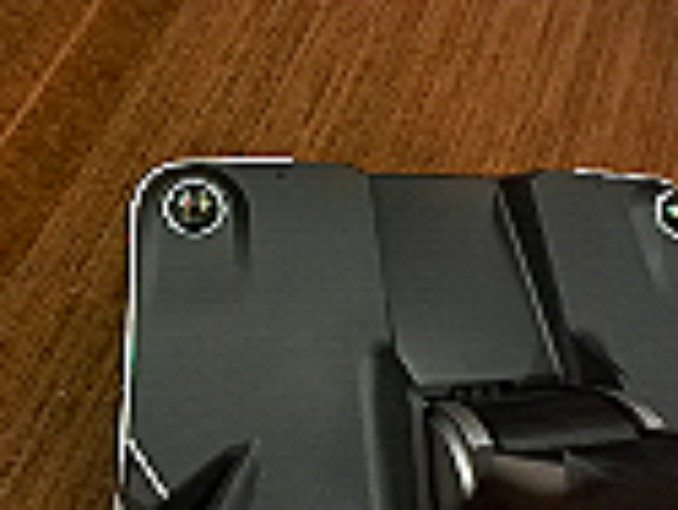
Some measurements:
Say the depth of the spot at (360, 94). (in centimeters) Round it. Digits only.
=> 83
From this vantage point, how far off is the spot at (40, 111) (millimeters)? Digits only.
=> 690
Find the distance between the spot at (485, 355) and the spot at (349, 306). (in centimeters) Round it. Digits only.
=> 15
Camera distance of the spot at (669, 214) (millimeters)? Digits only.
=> 581
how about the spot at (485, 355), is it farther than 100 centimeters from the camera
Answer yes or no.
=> No
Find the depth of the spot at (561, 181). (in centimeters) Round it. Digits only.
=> 56
